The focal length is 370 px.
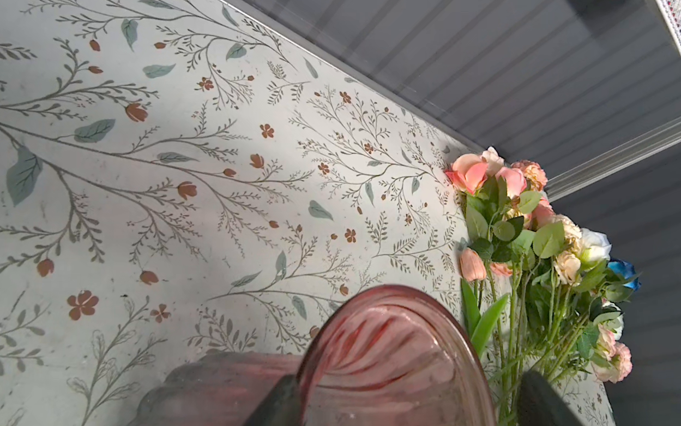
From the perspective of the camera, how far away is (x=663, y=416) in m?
0.616

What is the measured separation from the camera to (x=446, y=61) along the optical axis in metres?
0.564

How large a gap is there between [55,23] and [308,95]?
23.3cm

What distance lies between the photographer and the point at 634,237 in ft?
2.317

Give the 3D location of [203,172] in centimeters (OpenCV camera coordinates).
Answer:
(-11.9, -3.6, 36.1)

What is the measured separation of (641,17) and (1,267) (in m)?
0.751

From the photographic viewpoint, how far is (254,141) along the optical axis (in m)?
0.403

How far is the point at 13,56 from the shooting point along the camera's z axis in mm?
312

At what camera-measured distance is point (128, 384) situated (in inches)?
11.09

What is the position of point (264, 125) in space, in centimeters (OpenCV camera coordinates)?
(-7.8, -9.1, 41.8)

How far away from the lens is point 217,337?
12.63 inches

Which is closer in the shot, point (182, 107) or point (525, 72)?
point (182, 107)

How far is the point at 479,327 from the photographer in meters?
0.476

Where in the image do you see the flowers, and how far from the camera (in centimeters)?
[536,252], 57.0 centimeters

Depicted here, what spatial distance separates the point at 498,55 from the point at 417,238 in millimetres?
314

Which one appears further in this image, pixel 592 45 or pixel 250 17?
pixel 592 45

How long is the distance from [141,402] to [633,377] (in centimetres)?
84.2

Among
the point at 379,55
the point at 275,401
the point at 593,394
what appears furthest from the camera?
the point at 593,394
